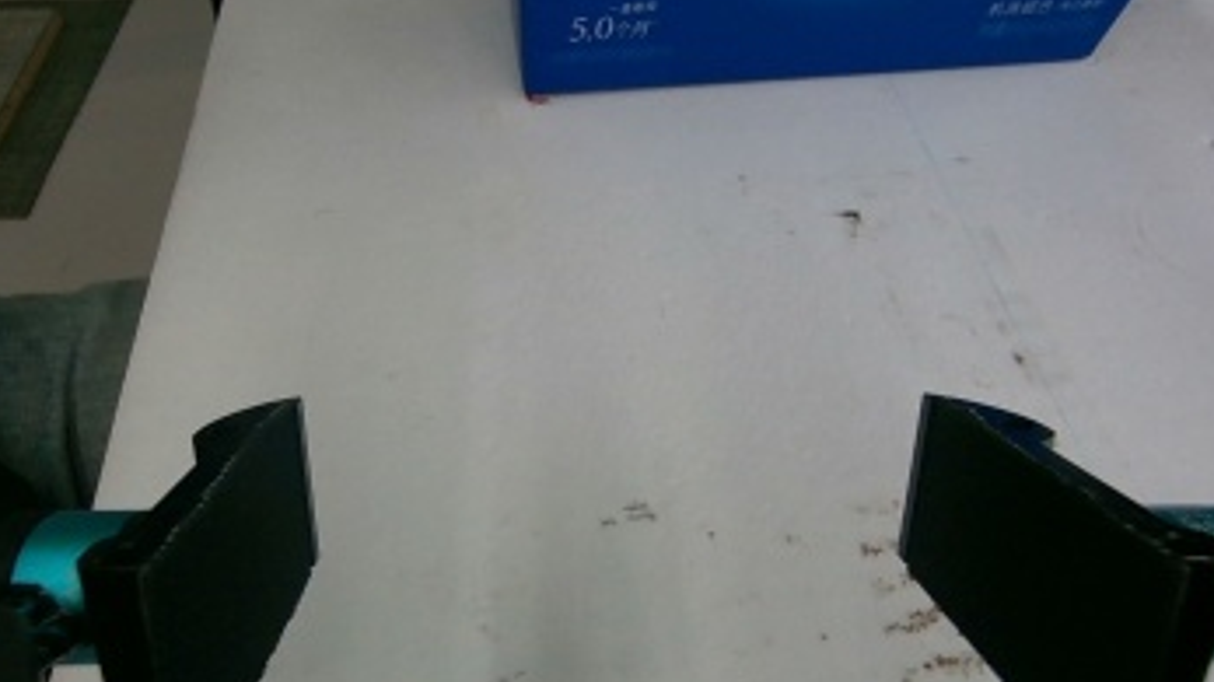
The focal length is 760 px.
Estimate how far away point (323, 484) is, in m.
0.231
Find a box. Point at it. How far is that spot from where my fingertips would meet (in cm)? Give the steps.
Where the fingertips would meet: at (586, 435), depth: about 11.2 cm
Box: at (820, 33), depth: about 30.6 cm
Ahead = object depth - fingertip depth = 30.6 - 11.2 = 19.4 cm
Right of the fingertips: about 11.0 cm
Down from the fingertips: about -15.2 cm
Straight-line distance = sqrt(ahead^2 + right^2 + down^2) = sqrt(19.4^2 + 11.0^2 + (-15.2)^2) = 27.0 cm
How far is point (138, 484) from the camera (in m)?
0.233
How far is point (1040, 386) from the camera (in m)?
0.243
